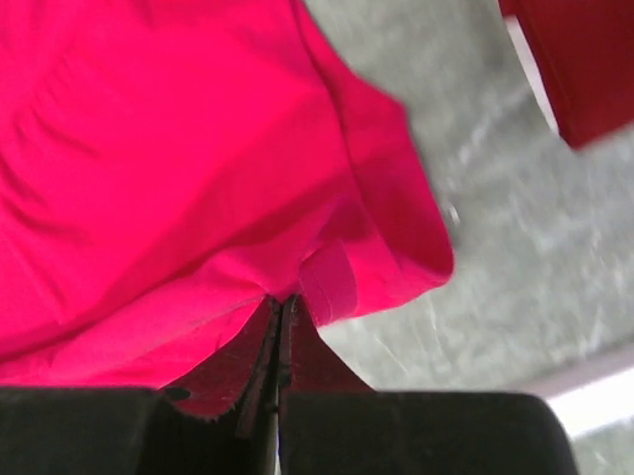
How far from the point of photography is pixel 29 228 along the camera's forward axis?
0.27 m

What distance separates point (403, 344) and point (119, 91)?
209mm

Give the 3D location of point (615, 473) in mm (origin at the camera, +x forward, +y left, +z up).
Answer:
(308, -190, -151)

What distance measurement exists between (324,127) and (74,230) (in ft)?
0.50

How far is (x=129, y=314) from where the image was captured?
0.28 metres

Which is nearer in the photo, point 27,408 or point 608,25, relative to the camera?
point 27,408

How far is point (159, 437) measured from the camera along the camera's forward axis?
0.04 m

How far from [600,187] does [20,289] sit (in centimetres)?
33.2

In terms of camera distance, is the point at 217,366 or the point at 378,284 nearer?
the point at 217,366

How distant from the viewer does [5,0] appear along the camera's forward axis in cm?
22.8

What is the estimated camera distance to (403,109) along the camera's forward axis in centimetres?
24.1

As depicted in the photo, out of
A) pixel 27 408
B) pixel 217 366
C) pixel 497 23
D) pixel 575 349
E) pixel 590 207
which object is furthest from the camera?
pixel 575 349

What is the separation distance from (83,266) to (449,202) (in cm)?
20.8

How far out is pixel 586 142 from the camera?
21.2cm

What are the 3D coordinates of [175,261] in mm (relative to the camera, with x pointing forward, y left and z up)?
(270, 80, -14)

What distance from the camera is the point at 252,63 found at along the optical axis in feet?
0.77

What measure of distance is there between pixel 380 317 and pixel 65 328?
0.19m

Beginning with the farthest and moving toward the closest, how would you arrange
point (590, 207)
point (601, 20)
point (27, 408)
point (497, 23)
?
point (590, 207)
point (497, 23)
point (601, 20)
point (27, 408)

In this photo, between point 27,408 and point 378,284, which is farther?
point 378,284

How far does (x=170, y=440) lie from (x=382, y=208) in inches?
8.69

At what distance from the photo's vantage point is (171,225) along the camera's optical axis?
0.26 metres

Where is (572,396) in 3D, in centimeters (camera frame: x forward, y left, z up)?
(27.0, -14.3, -8.9)

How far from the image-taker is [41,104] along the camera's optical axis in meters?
0.24
